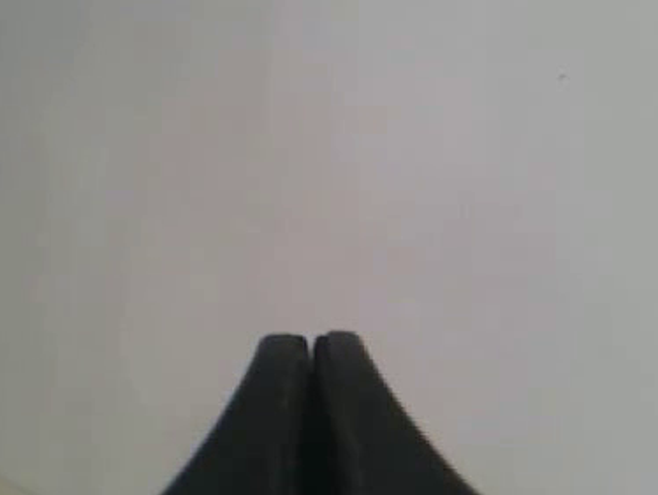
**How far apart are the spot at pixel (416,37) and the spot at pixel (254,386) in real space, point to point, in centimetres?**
~59.5 cm

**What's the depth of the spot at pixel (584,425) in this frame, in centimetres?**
About 68.0 cm.

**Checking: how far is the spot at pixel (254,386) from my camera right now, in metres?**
Approximately 0.100 m.

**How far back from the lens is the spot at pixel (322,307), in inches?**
Close to 29.3 in.

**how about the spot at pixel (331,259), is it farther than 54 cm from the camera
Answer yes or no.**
yes

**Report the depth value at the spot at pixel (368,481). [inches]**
Its depth is about 3.2 in.

